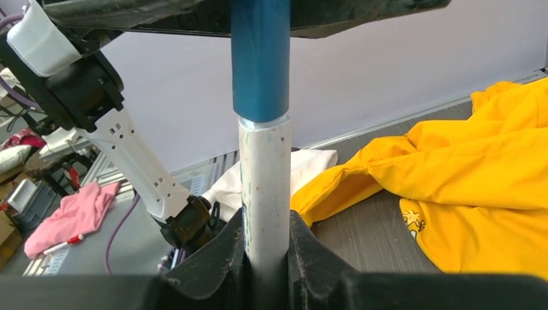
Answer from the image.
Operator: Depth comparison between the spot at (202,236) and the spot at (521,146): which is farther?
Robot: The spot at (202,236).
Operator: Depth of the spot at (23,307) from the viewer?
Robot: ~31 millimetres.
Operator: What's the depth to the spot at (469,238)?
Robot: ~464 millimetres.
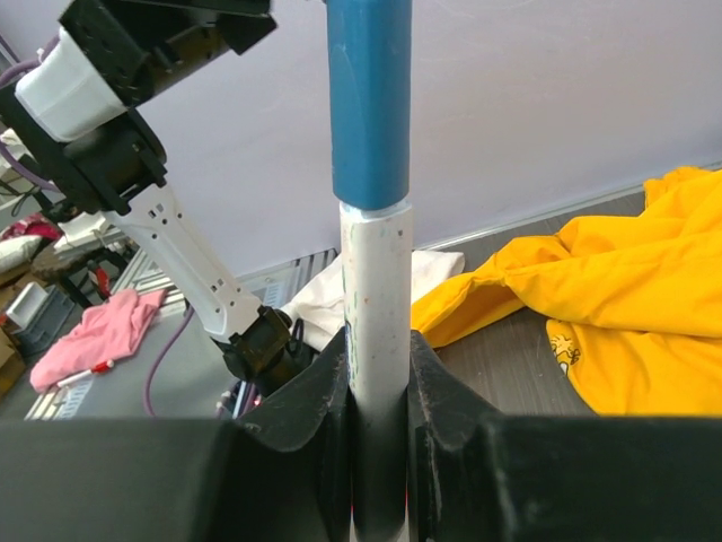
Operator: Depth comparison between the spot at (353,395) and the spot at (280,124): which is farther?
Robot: The spot at (280,124).
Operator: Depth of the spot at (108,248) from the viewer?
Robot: ~1424 millimetres.
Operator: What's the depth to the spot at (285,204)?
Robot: ~877 millimetres.
